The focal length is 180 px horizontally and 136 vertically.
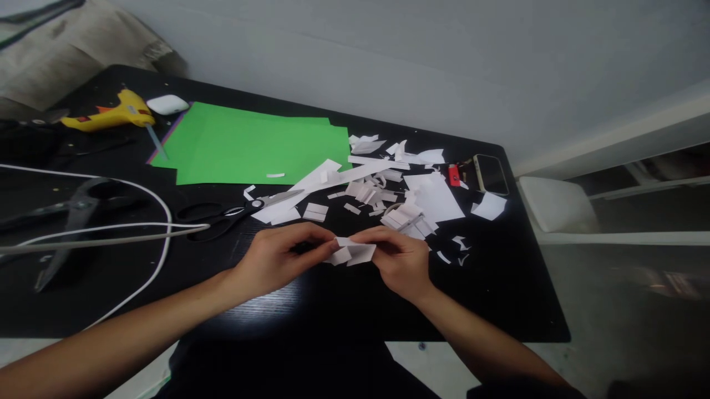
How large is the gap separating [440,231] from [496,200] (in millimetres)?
171

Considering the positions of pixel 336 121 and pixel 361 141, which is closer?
pixel 361 141

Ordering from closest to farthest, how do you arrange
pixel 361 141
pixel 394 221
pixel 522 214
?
pixel 394 221 → pixel 361 141 → pixel 522 214

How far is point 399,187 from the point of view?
38.5 centimetres

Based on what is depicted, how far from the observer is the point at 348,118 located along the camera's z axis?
43.1 centimetres

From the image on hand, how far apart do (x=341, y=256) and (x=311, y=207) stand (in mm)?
144

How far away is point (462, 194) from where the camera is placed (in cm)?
41.5

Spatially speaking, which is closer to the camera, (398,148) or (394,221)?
(394,221)

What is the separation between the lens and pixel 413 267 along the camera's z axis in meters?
0.211

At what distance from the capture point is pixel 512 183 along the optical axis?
0.460 metres

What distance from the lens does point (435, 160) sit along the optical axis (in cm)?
42.7

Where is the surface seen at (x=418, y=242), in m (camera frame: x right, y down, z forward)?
(0.090, 0.074, 0.220)

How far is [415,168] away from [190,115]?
1.646 feet

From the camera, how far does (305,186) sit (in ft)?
1.091

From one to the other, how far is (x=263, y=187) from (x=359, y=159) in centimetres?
21.1

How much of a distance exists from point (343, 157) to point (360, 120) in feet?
0.500

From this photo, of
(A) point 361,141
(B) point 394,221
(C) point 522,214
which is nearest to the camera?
(B) point 394,221

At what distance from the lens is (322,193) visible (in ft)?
1.110

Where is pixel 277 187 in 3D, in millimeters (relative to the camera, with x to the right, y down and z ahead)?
(-128, -26, 328)

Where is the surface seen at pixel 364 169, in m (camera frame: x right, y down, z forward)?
(0.038, -0.080, 0.374)

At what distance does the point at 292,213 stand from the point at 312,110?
0.336 metres

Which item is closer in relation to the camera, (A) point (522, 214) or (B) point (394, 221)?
(B) point (394, 221)

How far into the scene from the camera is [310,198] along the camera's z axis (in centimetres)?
32.7
